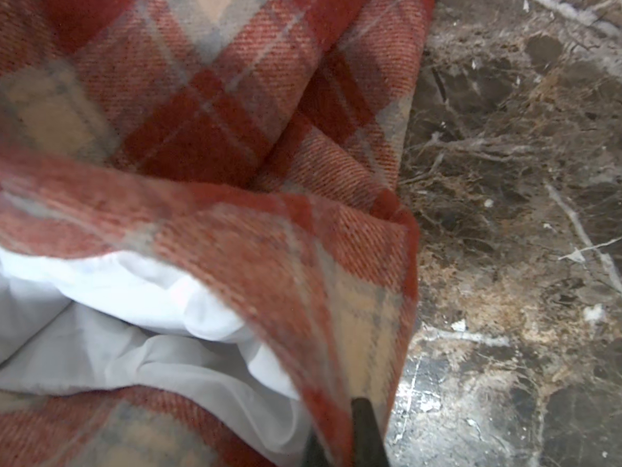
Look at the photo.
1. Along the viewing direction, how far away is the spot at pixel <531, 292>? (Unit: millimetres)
161
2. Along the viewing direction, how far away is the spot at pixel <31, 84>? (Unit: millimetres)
163
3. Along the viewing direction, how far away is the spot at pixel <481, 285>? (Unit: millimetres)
167
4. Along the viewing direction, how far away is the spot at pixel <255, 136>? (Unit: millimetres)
163
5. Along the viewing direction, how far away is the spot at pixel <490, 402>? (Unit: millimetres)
170
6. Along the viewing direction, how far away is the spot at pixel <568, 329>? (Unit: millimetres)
159
